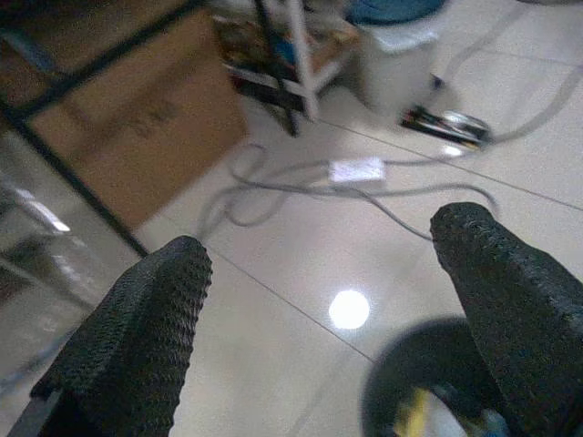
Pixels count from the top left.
**Question:** Which is closer to the camera if you compare the point at (361,280) and the point at (548,269)?
**Answer:** the point at (548,269)

**Question:** What depth does the camera see the point at (508,332) at?
**Answer:** 70 millimeters

**Question:** Compared with the point at (298,28), is the point at (405,106) closer to the camera?
**Answer:** no

